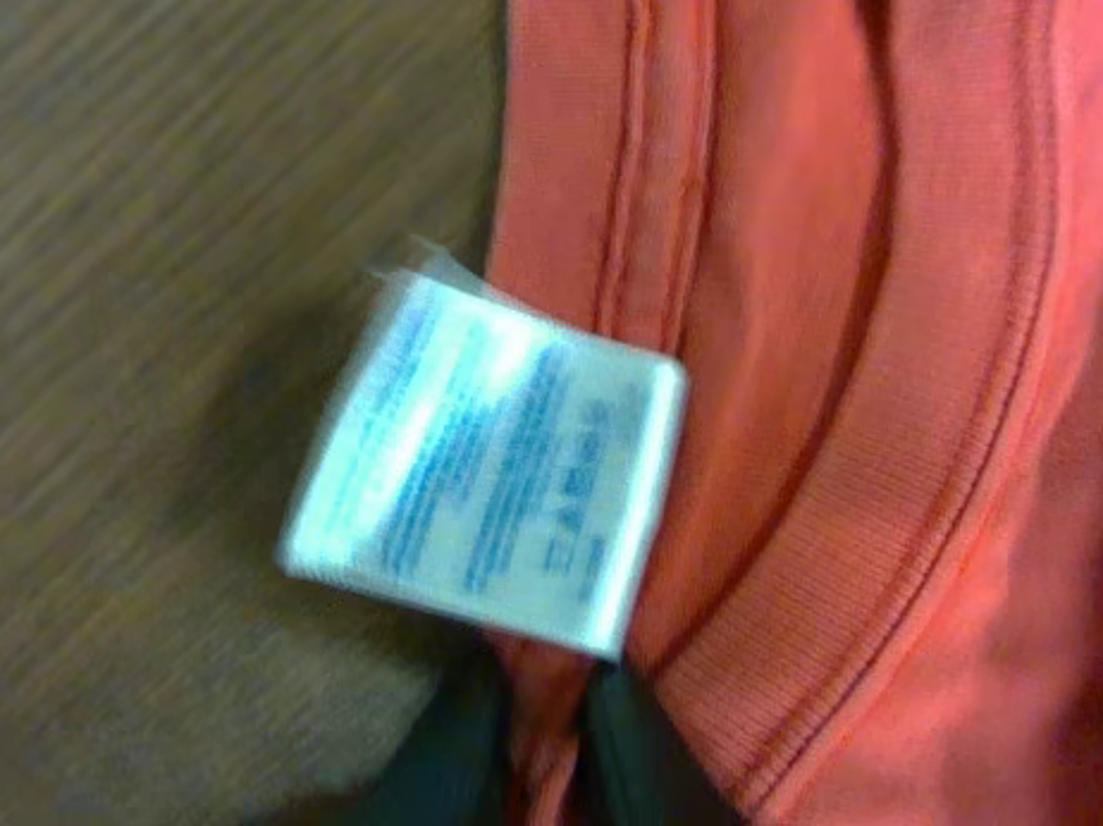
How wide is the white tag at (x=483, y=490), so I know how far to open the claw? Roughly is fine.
Maybe 4 cm.

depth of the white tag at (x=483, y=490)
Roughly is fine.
Approximately 8 cm.

